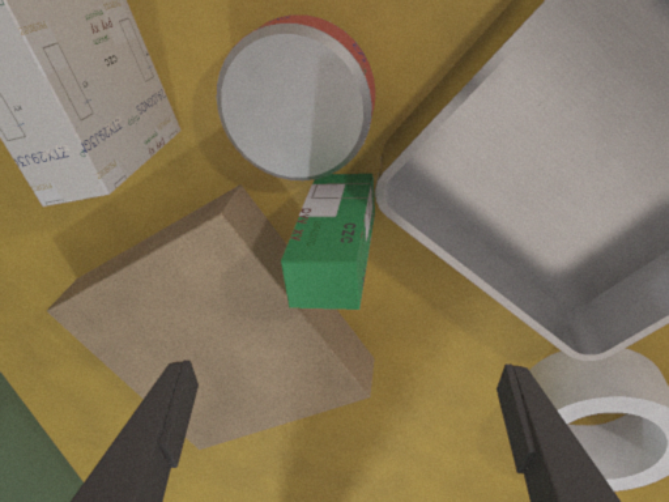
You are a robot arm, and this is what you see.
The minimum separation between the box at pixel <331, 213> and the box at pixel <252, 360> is 35 mm.
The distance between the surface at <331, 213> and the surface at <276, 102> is 66 mm.
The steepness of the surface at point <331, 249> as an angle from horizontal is 90°.
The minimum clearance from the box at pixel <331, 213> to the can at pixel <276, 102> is 10 mm.
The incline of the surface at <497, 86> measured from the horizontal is 0°.
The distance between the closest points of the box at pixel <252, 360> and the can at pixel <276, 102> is 35 mm.
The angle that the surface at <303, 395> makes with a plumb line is 90°.
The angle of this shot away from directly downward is 35°.
